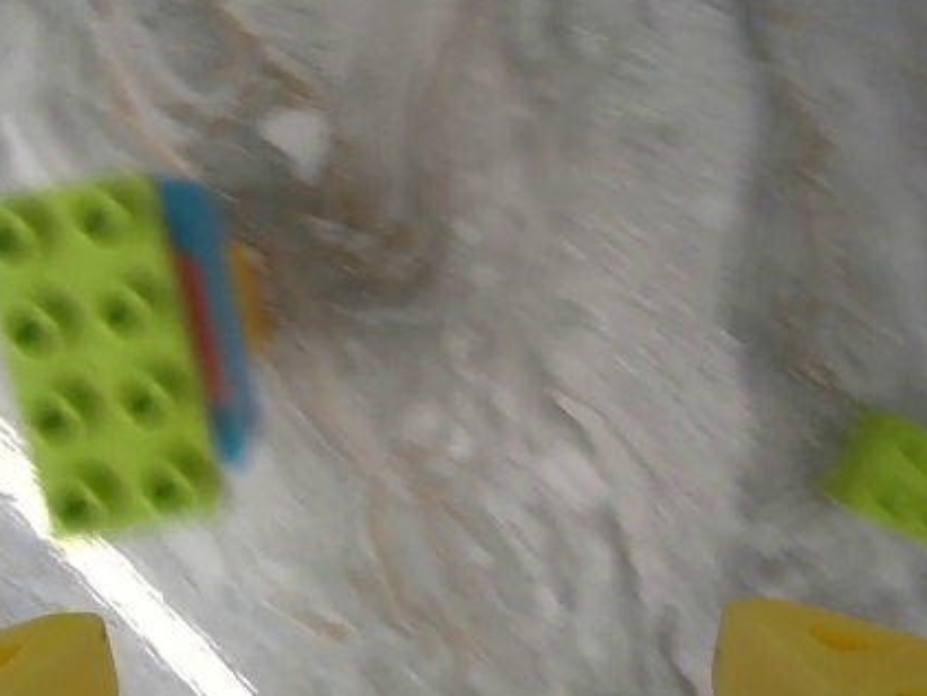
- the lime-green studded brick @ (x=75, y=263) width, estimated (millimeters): 31
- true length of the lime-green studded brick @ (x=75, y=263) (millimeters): 60
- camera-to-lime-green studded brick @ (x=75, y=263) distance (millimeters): 149
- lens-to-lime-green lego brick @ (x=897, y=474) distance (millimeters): 252
